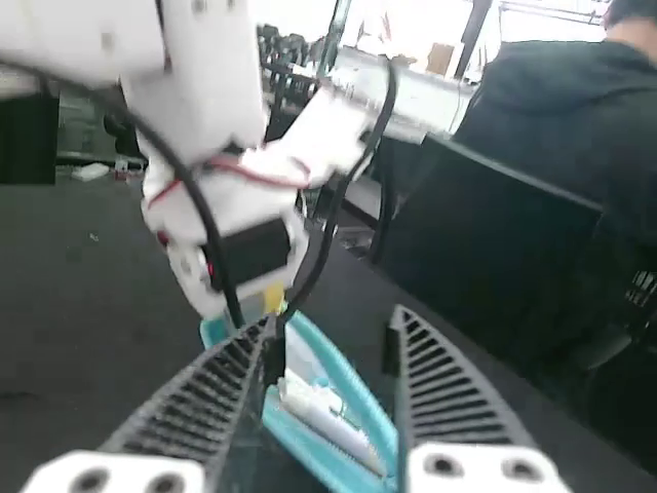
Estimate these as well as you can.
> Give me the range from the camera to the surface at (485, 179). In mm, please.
696 mm
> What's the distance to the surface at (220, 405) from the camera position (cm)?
9.3 cm
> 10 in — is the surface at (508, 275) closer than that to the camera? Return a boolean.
false
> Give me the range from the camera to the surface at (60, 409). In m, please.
0.307 m
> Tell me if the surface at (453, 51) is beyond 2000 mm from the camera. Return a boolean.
true
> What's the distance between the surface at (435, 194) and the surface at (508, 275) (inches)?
6.7 in
